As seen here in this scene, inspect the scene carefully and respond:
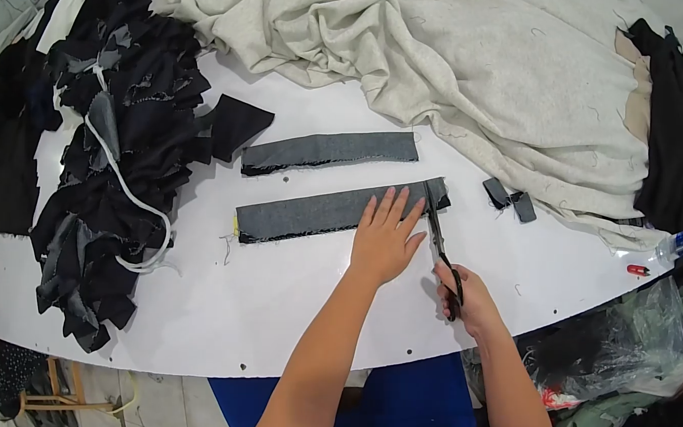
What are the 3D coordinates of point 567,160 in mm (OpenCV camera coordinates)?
(434, -105, 480)

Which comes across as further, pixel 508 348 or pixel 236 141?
pixel 236 141

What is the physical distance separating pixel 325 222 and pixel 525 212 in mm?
367

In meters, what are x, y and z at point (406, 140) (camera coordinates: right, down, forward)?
(0.118, -0.136, 0.557)

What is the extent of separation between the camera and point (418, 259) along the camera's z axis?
1.628 feet

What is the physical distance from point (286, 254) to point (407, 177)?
0.24 meters

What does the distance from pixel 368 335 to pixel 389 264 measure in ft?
0.39

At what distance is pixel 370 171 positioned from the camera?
533 millimetres

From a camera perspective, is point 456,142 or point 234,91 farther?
point 234,91

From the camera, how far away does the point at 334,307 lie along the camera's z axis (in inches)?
15.08

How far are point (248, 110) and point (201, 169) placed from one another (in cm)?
14.9

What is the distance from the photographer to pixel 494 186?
1.741 ft

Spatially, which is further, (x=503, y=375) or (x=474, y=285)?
(x=474, y=285)

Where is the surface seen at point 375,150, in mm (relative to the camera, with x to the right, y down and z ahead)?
(59, -110, 541)

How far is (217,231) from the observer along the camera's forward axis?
0.51m

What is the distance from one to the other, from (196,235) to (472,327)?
46.8cm

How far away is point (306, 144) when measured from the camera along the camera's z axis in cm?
53.9

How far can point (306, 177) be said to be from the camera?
533 millimetres

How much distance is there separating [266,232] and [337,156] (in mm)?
178

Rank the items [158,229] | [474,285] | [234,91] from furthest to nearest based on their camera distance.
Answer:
[234,91] > [158,229] > [474,285]

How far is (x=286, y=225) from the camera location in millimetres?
498

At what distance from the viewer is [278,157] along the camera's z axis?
536 mm

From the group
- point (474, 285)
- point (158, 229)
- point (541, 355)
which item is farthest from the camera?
point (541, 355)
